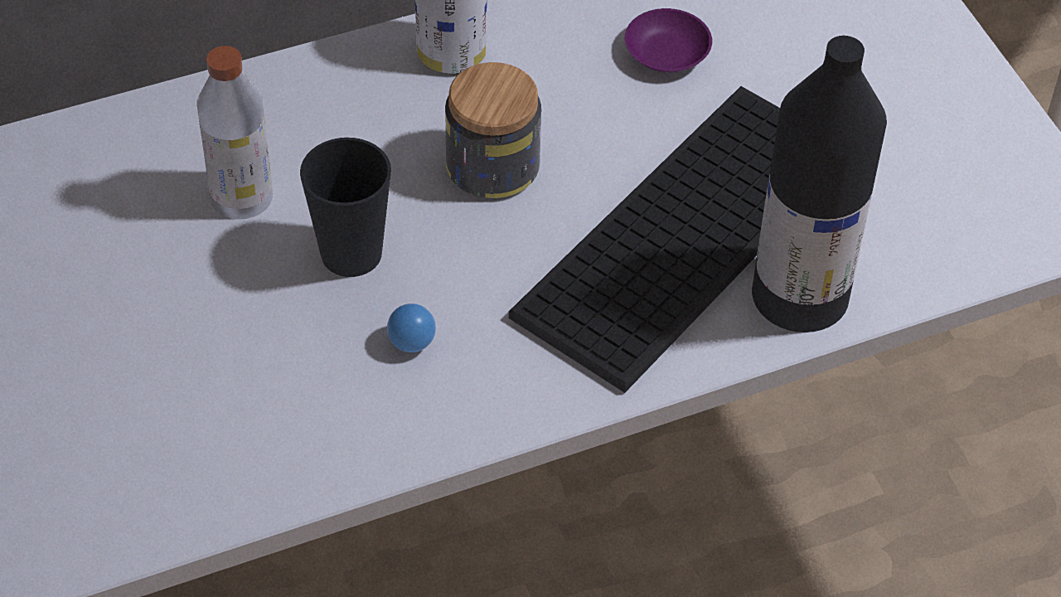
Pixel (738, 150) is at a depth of 2.07 m.
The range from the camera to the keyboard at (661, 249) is 1.99 m.
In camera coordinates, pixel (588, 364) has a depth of 1.92 m.
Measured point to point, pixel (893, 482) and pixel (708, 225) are 0.71 m apart.
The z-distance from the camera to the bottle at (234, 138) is 1.94 m.
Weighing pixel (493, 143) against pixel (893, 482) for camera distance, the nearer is pixel (493, 143).
